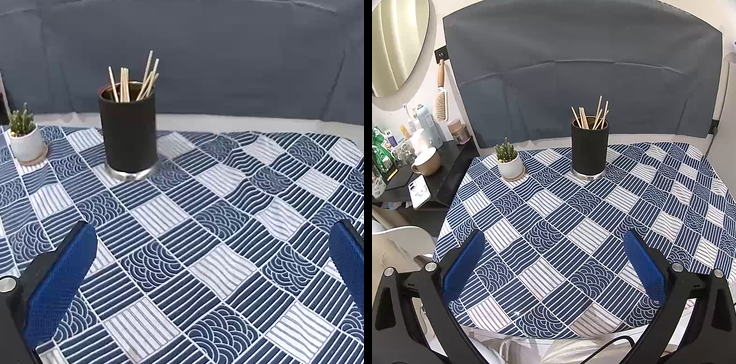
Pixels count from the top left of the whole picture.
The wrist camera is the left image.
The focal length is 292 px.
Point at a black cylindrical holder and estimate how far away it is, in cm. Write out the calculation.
Position in the image: (128, 132)
Edge pixels: (102, 133), (155, 131)
Size in pixels = sqrt((155 - 102)^2 + (133 - 131)^2) = 53 px
True size: about 9.8 cm
Depth = focal length * true size / size in pixels = 292 * 9.8 / 53 = 54.0 cm
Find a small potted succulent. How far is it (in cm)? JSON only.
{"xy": [23, 134], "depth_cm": 53.2}
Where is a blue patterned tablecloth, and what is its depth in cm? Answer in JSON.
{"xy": [210, 230], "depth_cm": 46.0}
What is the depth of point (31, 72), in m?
0.671
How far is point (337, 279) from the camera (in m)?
0.379
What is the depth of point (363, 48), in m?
0.642
